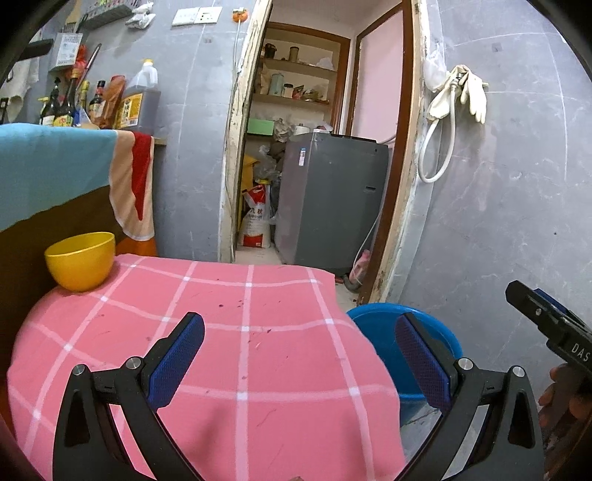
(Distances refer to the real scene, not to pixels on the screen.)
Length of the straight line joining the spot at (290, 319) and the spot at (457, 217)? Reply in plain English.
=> Roughly 80.7 centimetres.
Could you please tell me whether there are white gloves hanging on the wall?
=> Yes, on the right.
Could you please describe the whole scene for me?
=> A surface covered with a pink checked cloth fills the foreground, with a yellow bowl on its left side and dark gripper fingers with blue pads in front. Bottles stand above a colourful draped cloth on the left, and a blue tub sits on the right. Through an open doorway there is a large grey appliance-like box and shelves holding various items.
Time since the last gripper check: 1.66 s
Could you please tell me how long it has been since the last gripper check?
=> 1.66 s
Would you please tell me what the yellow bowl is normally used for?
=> It is normally used for holding or serving food.
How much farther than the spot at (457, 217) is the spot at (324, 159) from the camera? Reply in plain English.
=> The spot at (324, 159) sits 37.3 centimetres further back.
